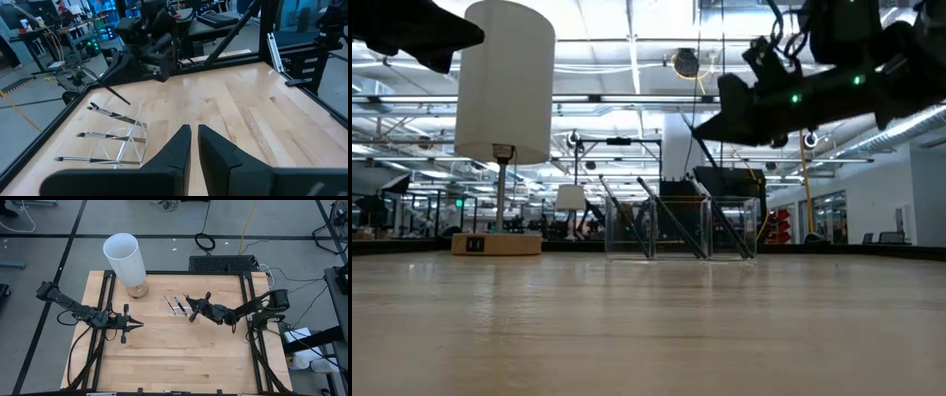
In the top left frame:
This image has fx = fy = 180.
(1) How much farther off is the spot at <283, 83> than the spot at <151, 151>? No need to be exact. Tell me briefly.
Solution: My estimate is 13 centimetres.
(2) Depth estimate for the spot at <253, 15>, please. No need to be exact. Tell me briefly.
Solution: About 60 centimetres.
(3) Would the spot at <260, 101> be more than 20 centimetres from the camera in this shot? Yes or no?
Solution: Yes
